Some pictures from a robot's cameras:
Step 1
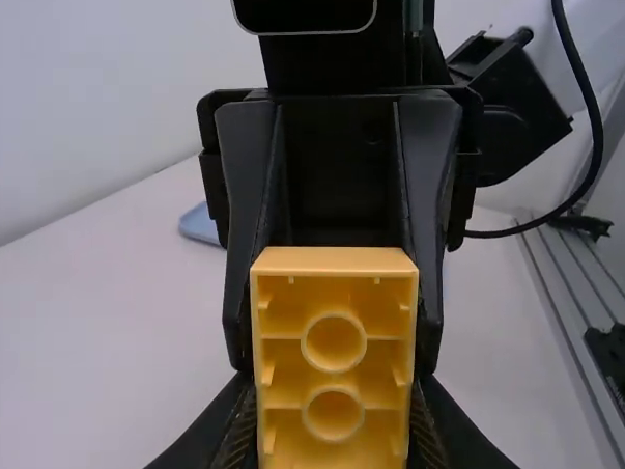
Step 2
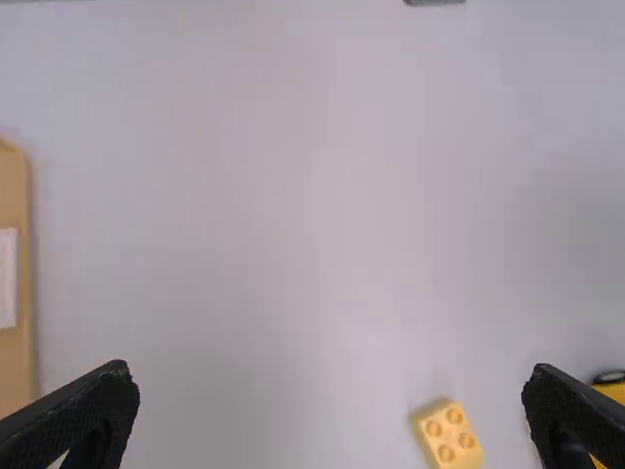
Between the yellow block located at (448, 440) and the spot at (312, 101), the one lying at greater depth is the spot at (312, 101).
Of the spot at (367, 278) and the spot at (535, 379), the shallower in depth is the spot at (535, 379).
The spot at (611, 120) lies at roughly 37.2 cm from the camera.
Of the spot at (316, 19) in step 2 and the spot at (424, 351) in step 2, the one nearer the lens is the spot at (424, 351) in step 2.
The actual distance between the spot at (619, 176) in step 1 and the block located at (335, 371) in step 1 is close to 92.5 cm.
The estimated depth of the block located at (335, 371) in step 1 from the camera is 7.8 cm.
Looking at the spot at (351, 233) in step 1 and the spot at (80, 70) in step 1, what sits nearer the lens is the spot at (351, 233) in step 1.
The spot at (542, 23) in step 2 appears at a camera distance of 40.1 cm.
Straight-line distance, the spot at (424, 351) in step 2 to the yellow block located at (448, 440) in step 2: 5.9 cm.
